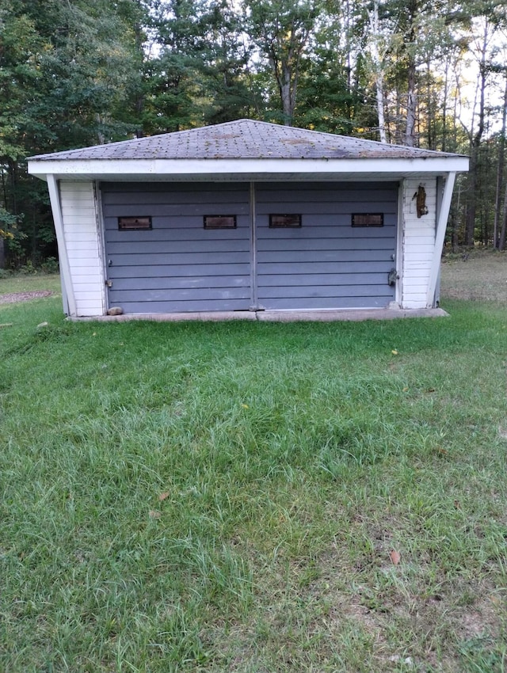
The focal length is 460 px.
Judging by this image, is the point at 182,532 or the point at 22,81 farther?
the point at 22,81

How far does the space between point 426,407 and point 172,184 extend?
17.2 feet

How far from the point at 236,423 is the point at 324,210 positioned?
501 cm

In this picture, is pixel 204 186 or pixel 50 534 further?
pixel 204 186

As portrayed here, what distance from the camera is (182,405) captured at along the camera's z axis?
3.20 metres

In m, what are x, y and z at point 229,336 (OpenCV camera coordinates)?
(-0.28, 0.00, 5.34)

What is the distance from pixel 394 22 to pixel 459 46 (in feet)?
9.05

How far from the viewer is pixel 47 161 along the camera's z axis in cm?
583

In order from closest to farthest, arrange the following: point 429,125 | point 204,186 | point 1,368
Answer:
1. point 1,368
2. point 204,186
3. point 429,125

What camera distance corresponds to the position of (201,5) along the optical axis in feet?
68.5

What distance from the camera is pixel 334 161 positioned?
589 cm

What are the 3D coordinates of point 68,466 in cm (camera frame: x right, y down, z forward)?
(-99, 70, 247)

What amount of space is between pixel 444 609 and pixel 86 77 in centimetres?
1864

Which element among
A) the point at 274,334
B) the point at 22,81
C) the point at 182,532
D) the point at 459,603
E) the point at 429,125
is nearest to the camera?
the point at 459,603

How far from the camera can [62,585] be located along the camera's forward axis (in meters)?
1.71

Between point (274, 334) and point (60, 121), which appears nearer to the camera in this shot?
point (274, 334)

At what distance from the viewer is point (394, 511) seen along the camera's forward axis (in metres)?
2.03

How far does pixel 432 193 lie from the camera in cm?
686

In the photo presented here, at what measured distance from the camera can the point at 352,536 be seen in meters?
1.89

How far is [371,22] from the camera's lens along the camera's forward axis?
16.4 meters

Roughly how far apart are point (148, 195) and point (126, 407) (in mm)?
4513

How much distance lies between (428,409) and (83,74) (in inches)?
687

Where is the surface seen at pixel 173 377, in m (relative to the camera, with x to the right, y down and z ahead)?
(-0.65, 0.33, 3.77)
